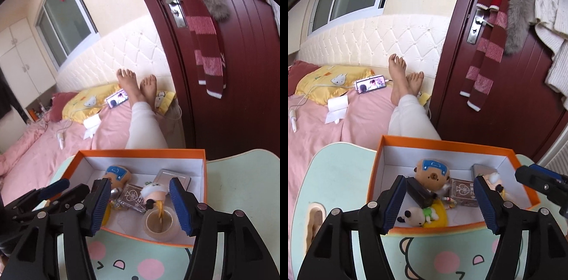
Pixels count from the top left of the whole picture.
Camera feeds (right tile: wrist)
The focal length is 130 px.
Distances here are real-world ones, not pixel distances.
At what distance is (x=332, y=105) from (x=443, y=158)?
1.747ft

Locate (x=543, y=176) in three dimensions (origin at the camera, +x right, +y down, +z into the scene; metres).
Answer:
(0.102, 0.032, 0.082)

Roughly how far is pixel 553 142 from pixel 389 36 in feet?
3.701

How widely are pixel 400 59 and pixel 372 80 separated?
23.4cm

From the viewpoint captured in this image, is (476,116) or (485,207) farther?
(476,116)

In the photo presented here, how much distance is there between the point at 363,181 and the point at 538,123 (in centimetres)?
80.9

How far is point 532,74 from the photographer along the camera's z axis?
0.430 metres

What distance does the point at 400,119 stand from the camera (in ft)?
1.297

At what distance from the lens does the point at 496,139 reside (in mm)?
706

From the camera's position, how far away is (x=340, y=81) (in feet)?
1.734

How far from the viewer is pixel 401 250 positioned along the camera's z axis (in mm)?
124

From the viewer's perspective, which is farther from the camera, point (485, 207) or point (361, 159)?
point (361, 159)

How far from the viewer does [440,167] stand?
204 millimetres

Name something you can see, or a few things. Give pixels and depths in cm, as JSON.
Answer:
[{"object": "dark red door", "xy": [516, 96], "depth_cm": 53.1}, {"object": "striped scarf", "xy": [481, 64], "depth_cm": 47.3}, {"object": "blue cap", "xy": [434, 165], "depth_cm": 20.2}, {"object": "orange box", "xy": [418, 143], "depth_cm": 19.7}, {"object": "phone", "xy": [370, 85], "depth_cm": 61.7}, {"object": "small white puppy toy", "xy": [415, 216], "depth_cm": 14.2}]

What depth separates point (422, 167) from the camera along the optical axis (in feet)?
0.654

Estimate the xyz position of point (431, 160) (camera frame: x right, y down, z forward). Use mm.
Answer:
(6, 33, 211)

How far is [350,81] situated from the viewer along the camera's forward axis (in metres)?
0.578

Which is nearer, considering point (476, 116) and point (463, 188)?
point (463, 188)
